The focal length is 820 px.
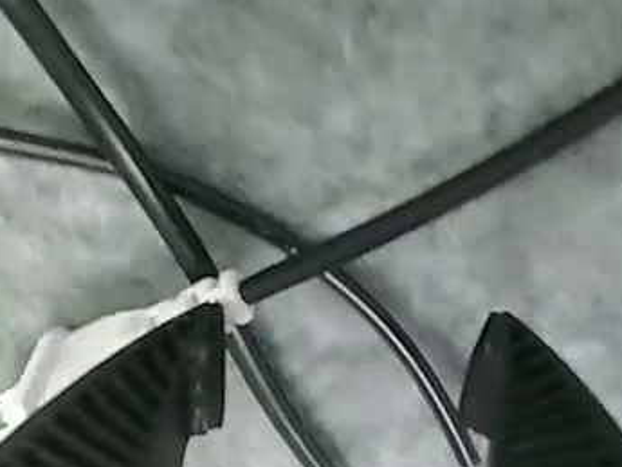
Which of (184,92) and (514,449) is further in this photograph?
(184,92)

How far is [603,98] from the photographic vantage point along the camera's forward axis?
125mm

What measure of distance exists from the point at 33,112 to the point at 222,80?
0.032 meters

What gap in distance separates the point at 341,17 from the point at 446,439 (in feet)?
0.257

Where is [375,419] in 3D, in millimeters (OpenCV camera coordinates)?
(12, 34, 155)

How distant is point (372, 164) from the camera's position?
5.24 inches

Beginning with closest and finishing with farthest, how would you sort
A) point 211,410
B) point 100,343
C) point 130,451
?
point 130,451
point 211,410
point 100,343

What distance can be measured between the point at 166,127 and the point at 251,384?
0.159ft

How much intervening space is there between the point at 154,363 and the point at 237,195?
0.035 metres

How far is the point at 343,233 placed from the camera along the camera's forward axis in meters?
0.134

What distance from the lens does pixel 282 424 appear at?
151 millimetres

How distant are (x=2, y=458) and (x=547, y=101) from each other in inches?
3.58

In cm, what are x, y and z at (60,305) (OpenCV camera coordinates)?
(-4.7, 1.4, 15.3)

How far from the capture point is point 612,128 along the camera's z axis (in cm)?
12.8

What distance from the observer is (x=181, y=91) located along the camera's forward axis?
13.0 centimetres

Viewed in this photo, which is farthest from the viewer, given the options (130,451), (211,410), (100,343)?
(100,343)

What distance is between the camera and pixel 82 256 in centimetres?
14.8

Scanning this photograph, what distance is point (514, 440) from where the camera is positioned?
0.100 metres

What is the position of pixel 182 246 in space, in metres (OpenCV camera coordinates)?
(-0.021, 0.002, 0.130)

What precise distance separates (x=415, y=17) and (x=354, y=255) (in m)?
0.039

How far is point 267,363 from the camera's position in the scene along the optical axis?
0.483ft

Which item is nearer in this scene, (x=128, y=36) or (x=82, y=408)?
(x=82, y=408)
